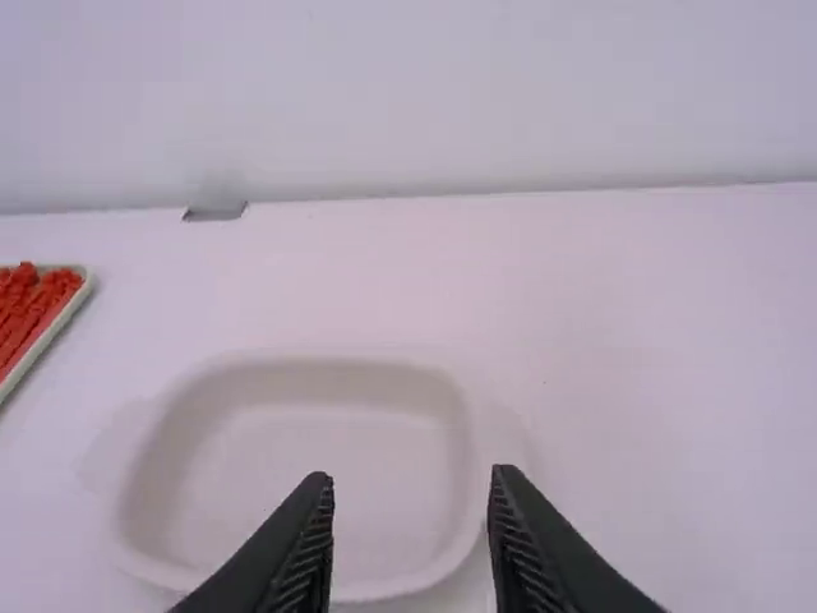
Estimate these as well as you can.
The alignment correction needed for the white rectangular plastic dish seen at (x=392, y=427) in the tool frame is 1.3 cm to the left and 13.2 cm down.
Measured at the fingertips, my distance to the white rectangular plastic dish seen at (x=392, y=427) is 22.8 cm.
